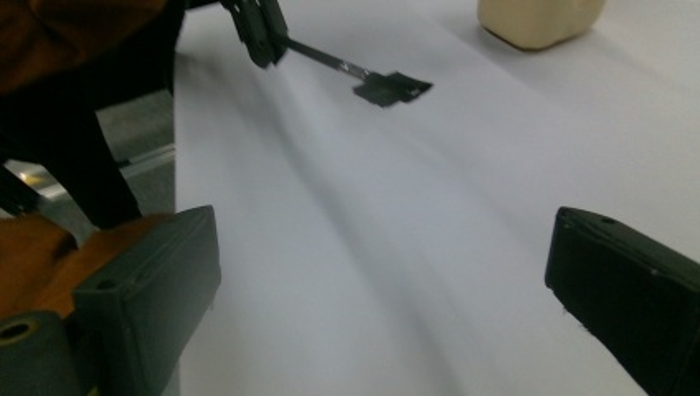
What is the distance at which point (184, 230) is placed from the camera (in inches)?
3.10

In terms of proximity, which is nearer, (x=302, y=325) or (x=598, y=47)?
(x=302, y=325)

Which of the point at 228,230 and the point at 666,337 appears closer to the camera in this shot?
the point at 666,337

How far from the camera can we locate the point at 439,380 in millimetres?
163

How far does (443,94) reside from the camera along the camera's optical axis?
29.1 cm

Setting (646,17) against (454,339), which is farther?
(646,17)

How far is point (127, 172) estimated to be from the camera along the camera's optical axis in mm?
1377

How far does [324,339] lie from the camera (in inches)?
7.19

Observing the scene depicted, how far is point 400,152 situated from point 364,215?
0.194 ft

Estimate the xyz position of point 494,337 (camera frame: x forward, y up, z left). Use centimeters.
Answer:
(17.1, -6.7, -6.9)

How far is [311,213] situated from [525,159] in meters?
0.146

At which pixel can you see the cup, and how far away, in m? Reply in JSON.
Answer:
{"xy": [539, 22], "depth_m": 0.285}

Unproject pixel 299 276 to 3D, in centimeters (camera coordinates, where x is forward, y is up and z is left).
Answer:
(20.7, -4.6, 2.9)

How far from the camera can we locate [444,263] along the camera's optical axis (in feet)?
0.653

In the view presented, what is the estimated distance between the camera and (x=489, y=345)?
16.9 cm

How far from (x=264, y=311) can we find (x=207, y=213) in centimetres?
12.4

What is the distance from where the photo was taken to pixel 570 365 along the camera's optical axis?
0.521 ft

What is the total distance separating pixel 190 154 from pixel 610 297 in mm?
289
